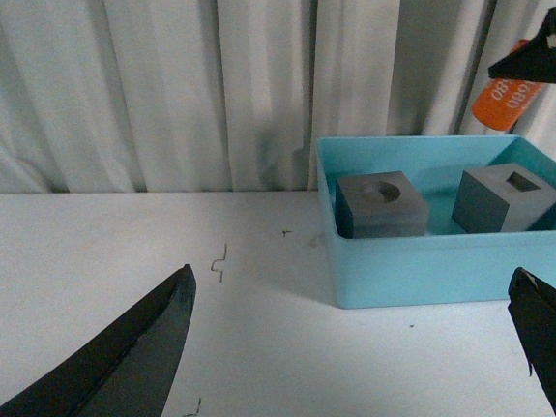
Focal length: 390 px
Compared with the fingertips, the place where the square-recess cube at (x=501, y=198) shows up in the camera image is higher.
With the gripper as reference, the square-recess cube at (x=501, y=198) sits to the right.
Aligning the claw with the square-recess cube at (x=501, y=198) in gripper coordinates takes 22 centimetres right and 17 centimetres down.
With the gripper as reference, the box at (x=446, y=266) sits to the right.
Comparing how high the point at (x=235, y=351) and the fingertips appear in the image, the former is lower.
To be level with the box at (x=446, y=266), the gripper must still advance 22 centimetres.
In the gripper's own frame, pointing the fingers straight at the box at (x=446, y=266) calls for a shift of 13 centimetres right and 19 centimetres down.
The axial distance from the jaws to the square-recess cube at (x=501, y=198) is 31 centimetres.
